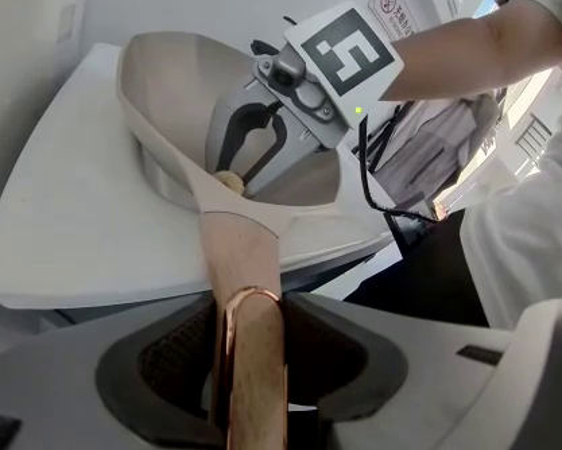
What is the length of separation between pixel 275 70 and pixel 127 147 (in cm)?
14.6

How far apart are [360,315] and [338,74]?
0.499ft

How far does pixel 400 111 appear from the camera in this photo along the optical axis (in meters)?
0.68

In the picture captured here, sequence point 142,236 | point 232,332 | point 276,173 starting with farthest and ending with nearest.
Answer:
point 276,173 → point 142,236 → point 232,332

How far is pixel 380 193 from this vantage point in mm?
558

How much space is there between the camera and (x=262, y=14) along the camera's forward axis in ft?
0.94

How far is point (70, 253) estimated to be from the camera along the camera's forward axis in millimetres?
80

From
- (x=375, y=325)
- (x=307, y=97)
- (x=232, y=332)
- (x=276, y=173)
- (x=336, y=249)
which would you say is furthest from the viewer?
(x=336, y=249)

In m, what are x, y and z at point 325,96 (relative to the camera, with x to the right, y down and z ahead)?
(0.039, -0.102, 0.143)

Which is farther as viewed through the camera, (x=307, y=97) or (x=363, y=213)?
(x=363, y=213)

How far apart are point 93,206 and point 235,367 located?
130 millimetres

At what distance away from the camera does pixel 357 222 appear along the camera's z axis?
356 millimetres

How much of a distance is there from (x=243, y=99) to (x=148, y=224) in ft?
0.44

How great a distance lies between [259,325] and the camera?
9.3 cm

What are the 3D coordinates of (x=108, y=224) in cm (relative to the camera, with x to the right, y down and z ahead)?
(-11.2, 0.3, 10.5)

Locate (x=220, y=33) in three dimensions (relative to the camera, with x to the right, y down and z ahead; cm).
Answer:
(-11.2, -38.8, 28.8)

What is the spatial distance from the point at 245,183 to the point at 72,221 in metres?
0.14

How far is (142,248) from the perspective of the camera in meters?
0.11

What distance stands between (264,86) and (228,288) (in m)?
0.16

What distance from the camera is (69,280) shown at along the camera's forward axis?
0.07 meters

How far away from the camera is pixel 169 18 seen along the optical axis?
8.62 inches

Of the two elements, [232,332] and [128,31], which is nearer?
[232,332]

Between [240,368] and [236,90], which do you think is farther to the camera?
[236,90]
